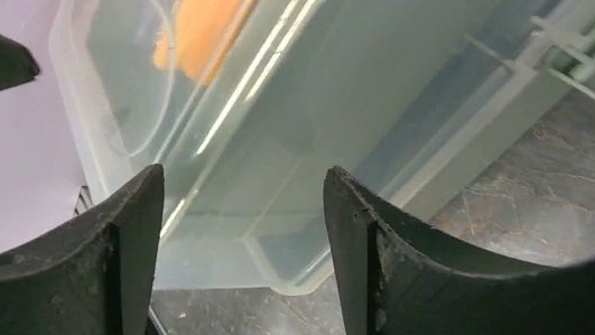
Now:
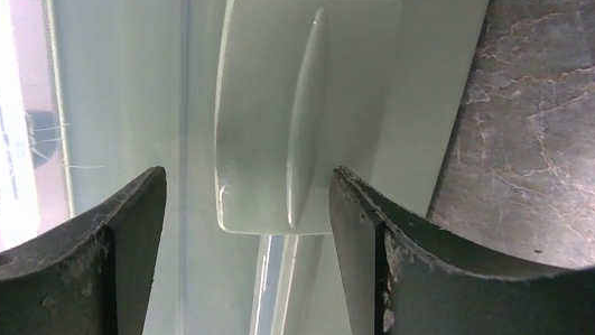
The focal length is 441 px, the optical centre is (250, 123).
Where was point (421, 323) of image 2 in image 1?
on the gripper
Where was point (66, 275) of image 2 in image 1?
on the gripper
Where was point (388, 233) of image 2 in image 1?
on the gripper
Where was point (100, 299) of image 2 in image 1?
on the gripper
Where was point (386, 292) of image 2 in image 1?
on the gripper
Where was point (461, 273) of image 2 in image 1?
on the gripper
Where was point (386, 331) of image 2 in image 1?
on the gripper
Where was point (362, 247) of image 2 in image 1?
on the gripper
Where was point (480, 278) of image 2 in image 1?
on the gripper
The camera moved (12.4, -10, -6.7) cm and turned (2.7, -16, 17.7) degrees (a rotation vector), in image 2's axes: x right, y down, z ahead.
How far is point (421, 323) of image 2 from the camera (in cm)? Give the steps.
Same point in image 1: it moves with the camera, so can't triangulate
Estimated depth ~ 7.0 cm
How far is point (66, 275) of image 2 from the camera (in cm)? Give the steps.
Same point in image 1: it moves with the camera, so can't triangulate
Estimated depth ~ 7.0 cm
